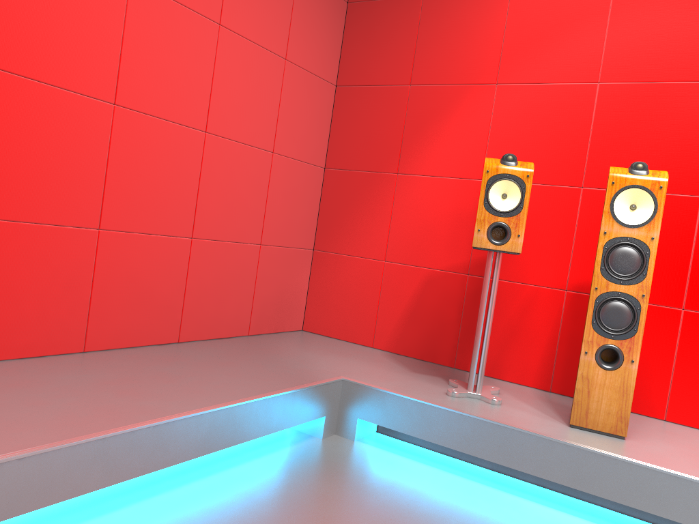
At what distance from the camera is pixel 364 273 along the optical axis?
11.5 ft

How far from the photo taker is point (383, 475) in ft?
7.41

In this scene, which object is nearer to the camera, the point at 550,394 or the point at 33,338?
the point at 33,338

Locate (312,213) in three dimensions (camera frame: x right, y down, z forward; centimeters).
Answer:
(-22, -29, 363)

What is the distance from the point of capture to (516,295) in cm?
304

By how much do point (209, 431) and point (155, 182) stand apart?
3.87 ft

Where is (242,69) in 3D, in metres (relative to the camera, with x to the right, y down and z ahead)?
(-0.52, -0.94, 2.97)

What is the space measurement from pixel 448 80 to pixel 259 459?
2.18 meters

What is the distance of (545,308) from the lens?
9.72ft

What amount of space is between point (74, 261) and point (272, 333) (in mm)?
1341

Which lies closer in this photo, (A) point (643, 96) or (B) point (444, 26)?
(A) point (643, 96)

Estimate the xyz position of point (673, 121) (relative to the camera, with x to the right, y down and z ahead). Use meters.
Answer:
(1.45, -0.63, 2.70)

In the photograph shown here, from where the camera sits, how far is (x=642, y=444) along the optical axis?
88.6 inches

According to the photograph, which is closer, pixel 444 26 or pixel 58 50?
pixel 58 50

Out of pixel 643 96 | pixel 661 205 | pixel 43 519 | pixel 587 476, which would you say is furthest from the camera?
pixel 643 96

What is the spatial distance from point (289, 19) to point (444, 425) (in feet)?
7.26

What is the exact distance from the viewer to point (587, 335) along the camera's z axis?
233cm

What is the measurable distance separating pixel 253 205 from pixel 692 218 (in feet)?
6.81

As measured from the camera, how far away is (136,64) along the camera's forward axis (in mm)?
2459

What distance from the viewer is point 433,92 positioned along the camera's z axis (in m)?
3.32

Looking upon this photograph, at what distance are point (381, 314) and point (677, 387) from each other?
1.50 meters

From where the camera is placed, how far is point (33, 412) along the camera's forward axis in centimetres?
170

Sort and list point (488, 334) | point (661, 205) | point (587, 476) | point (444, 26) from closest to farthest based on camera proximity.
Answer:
point (587, 476) → point (661, 205) → point (488, 334) → point (444, 26)
